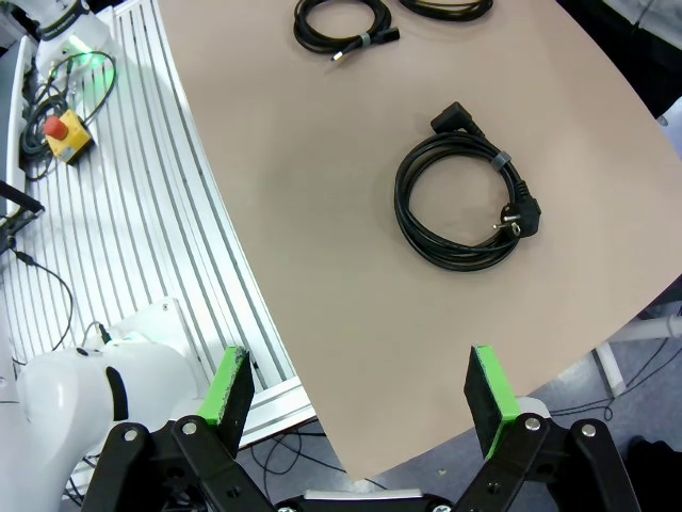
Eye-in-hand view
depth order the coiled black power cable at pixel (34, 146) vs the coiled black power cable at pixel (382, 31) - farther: the coiled black power cable at pixel (34, 146)
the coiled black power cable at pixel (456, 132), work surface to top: 40 mm
